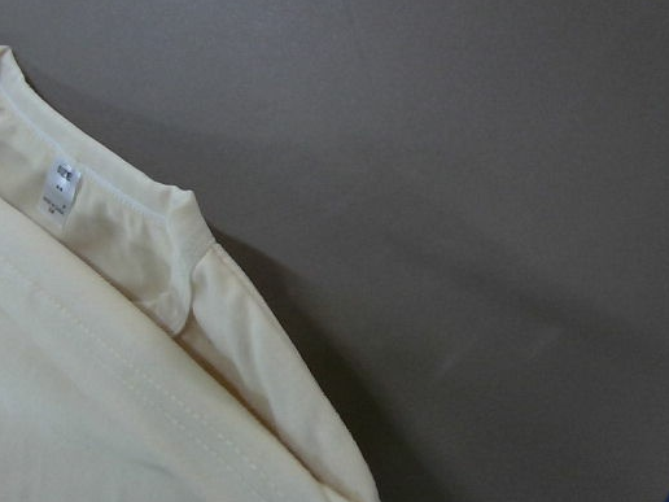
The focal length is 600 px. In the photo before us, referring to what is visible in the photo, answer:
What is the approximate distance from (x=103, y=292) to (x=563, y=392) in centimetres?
16.5

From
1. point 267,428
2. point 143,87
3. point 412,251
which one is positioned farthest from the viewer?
point 143,87

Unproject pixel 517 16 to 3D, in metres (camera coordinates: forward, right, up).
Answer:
(0.206, 0.063, 0.081)

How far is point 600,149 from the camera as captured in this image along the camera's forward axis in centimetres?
19.6

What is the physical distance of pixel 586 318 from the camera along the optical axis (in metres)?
0.195

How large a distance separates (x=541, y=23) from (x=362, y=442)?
15.7cm

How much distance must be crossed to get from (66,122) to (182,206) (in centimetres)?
8.0

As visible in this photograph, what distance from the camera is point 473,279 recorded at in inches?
8.13

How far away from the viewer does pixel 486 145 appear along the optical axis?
8.15 inches

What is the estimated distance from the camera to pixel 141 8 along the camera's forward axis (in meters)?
0.252

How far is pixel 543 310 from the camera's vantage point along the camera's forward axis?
0.199 meters

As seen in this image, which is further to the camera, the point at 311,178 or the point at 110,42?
the point at 110,42

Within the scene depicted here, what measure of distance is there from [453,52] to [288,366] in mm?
123

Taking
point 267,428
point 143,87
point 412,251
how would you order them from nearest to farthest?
point 267,428
point 412,251
point 143,87

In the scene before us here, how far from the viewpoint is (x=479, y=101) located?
20.8cm

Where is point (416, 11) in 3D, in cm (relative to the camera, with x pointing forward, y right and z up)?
(21.6, 3.0, 8.7)

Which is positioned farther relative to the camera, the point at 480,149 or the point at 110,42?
the point at 110,42

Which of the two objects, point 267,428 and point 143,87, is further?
point 143,87

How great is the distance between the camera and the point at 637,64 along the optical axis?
194 millimetres

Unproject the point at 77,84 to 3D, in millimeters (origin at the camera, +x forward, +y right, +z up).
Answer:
(261, -115, 74)

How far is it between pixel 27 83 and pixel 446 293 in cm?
21.1

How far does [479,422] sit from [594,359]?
42mm

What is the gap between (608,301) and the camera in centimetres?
19.4
